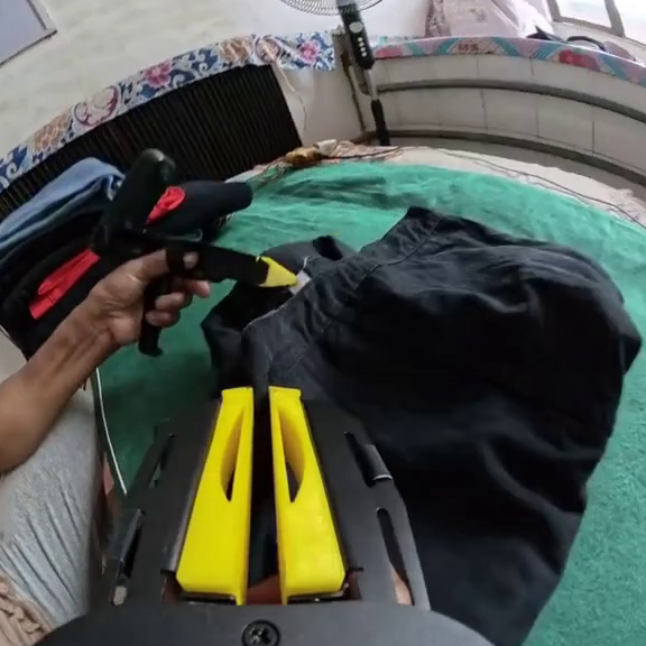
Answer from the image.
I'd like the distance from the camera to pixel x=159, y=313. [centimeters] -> about 26.5 cm
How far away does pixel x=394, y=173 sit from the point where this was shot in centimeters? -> about 63.2 cm
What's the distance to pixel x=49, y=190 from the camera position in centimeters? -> about 59.1 cm
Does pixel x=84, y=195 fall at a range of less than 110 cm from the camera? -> yes
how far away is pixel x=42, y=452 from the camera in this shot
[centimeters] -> about 23.6 cm
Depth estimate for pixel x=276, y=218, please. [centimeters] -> about 64.1 cm
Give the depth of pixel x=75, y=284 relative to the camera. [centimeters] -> about 49.1 cm
